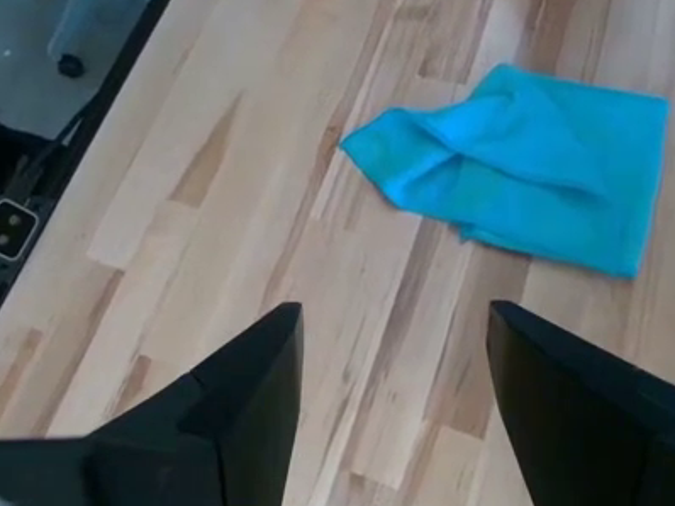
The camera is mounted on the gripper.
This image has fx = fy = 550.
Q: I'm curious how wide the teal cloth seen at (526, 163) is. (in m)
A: 0.138 metres
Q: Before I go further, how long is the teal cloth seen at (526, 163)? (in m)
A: 0.227 metres
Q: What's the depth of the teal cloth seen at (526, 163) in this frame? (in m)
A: 0.413 metres
